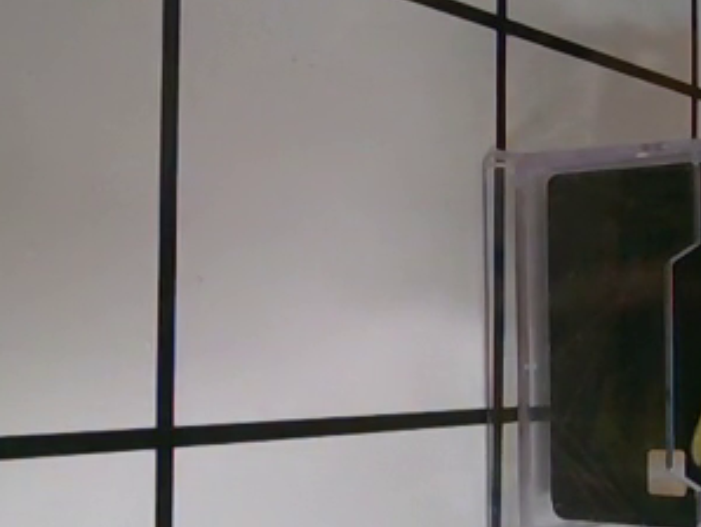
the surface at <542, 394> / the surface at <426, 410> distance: 45 mm
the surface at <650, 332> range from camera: 228 mm
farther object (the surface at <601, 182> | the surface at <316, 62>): the surface at <601, 182>
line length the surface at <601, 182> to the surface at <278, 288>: 97 mm
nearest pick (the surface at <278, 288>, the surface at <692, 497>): the surface at <278, 288>
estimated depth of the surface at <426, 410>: 221 mm
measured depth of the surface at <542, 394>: 253 mm
